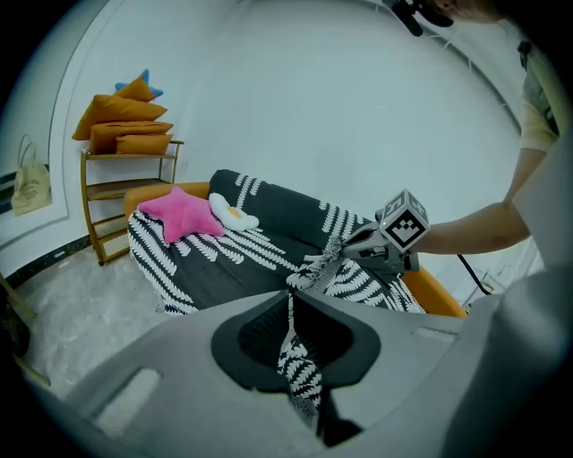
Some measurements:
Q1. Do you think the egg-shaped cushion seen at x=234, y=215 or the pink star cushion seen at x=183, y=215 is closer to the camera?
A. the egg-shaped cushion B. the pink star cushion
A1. B. the pink star cushion

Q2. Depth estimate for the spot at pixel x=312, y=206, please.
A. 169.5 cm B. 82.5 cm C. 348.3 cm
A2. B. 82.5 cm

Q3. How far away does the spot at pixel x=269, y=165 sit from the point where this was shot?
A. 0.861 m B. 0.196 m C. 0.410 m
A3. A. 0.861 m

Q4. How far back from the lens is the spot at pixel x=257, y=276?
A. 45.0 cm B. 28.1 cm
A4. A. 45.0 cm

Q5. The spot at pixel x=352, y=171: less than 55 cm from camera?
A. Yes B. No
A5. B. No

